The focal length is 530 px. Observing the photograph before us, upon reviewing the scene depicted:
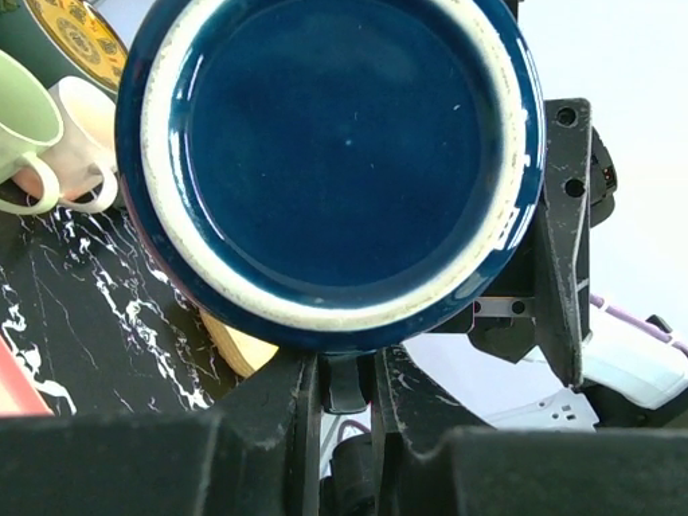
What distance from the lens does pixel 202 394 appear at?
54.9 centimetres

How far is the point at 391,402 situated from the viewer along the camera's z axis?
89 mm

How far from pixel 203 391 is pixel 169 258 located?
1.606 feet

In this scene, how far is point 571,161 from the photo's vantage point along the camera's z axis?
203 millimetres

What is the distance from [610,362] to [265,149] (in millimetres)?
408

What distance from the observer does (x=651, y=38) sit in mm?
677

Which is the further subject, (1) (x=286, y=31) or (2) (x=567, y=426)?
(2) (x=567, y=426)

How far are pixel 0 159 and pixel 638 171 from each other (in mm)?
737

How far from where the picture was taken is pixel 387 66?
0.099m

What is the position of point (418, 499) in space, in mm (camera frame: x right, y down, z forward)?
(9, 28, 61)

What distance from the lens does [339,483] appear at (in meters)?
0.503

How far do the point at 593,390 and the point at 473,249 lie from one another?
0.469 meters

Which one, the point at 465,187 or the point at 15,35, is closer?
the point at 465,187

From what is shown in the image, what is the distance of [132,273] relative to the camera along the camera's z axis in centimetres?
55.3

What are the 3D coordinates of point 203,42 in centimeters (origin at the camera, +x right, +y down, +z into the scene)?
(-2.5, -3.8, 9.4)

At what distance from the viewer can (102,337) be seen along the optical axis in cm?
46.6

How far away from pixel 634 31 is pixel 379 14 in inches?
29.00

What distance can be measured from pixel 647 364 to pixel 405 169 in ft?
1.364

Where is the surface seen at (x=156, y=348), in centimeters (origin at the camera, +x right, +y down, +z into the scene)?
(-18.7, 9.0, 52.4)

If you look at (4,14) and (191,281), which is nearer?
(191,281)

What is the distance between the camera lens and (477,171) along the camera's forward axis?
0.340 feet
